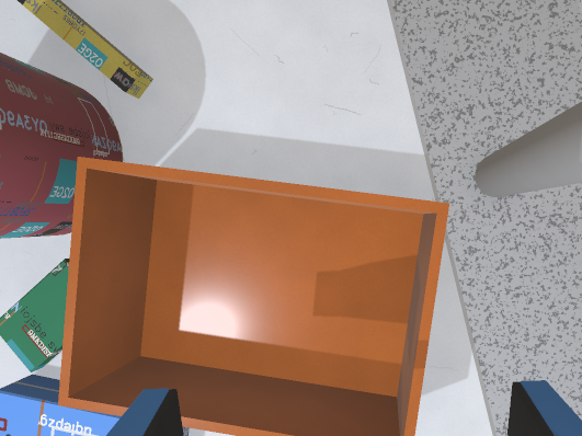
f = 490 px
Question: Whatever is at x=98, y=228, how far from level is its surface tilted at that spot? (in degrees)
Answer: 90

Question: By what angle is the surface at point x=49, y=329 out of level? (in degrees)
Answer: 0

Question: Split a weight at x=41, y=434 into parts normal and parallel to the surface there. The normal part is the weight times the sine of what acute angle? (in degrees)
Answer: 90

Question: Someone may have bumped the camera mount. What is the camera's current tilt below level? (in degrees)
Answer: 79

